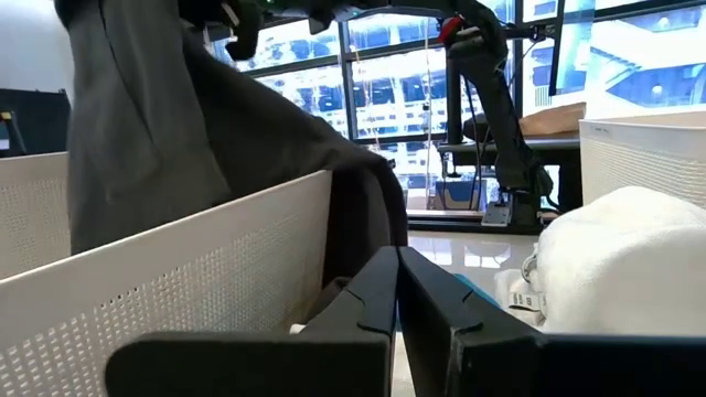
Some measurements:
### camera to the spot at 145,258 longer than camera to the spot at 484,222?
No

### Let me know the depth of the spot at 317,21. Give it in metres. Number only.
0.407

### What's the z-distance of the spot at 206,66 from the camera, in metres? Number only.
0.308

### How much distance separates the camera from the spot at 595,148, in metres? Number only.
0.481

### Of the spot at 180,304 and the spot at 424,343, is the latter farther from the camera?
No

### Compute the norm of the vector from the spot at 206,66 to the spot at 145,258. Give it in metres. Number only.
0.198

